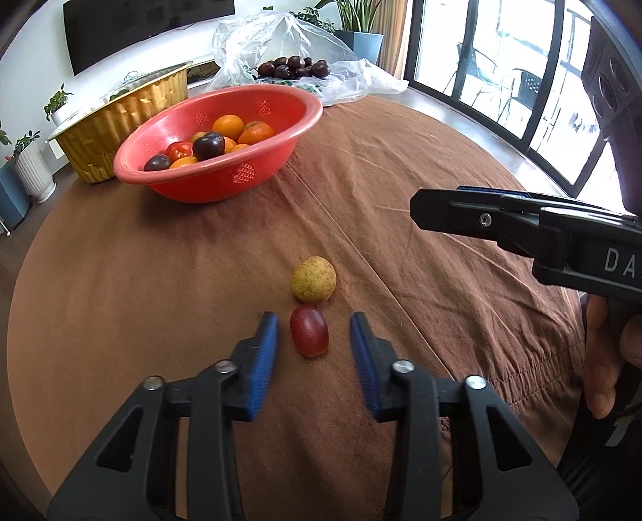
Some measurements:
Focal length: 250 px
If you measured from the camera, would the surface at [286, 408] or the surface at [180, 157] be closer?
The surface at [286, 408]
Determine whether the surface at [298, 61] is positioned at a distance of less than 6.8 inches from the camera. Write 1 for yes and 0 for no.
0
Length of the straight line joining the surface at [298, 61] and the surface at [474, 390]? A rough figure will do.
17 inches
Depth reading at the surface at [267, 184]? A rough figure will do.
8 inches
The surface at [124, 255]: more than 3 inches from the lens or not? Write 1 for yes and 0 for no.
1
